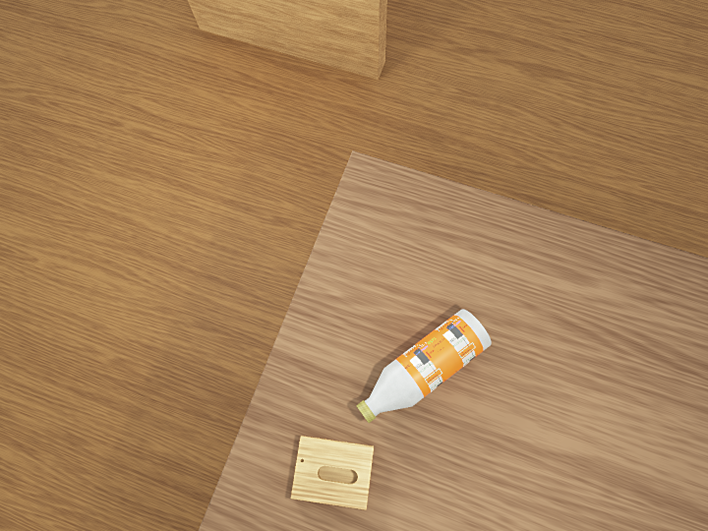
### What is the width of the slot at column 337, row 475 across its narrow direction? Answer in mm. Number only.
19

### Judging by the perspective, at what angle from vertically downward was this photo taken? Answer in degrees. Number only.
18

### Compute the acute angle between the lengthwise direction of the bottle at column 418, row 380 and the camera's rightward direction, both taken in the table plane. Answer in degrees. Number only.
36

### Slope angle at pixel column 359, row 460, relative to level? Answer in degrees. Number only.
0

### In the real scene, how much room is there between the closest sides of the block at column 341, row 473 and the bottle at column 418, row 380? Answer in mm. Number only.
32

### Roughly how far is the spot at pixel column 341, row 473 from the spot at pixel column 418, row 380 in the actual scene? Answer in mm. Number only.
177

